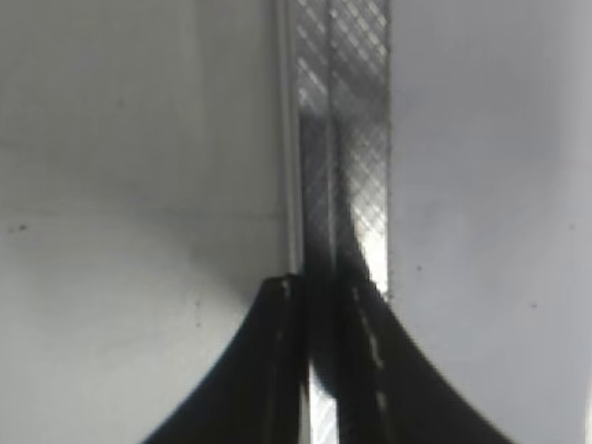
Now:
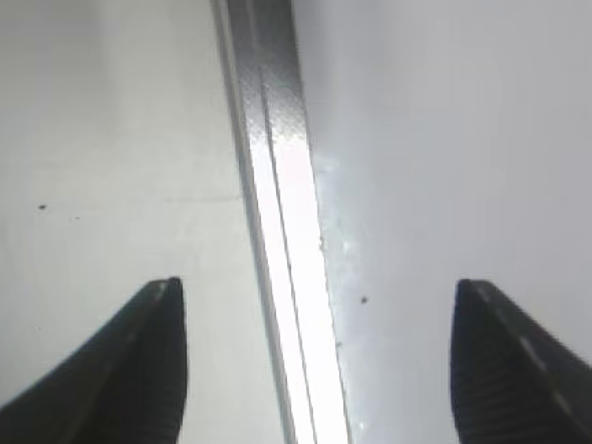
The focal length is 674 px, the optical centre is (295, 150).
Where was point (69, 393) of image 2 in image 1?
on the gripper
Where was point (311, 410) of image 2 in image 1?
out of view
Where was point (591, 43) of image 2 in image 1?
out of view
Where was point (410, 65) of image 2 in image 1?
out of view
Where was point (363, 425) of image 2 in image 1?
out of view
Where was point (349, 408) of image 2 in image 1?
out of view
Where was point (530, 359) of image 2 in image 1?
on the gripper
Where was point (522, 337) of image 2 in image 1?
on the gripper
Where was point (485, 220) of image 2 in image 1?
out of view
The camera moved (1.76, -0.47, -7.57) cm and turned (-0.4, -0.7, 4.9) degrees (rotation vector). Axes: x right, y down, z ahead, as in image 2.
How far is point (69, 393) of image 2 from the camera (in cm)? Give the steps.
In image 1: it moves with the camera, so can't triangulate
Depth ~ 8.2 cm
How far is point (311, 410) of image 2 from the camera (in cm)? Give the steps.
In image 1: out of view, so can't triangulate
Depth ~ 22.1 cm
